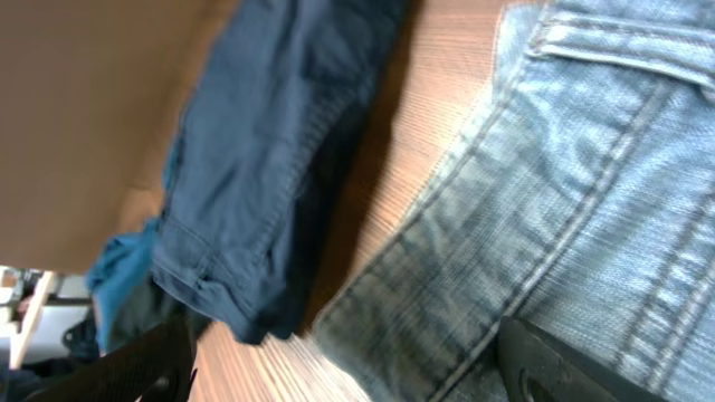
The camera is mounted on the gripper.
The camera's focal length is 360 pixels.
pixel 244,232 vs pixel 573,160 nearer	pixel 573,160
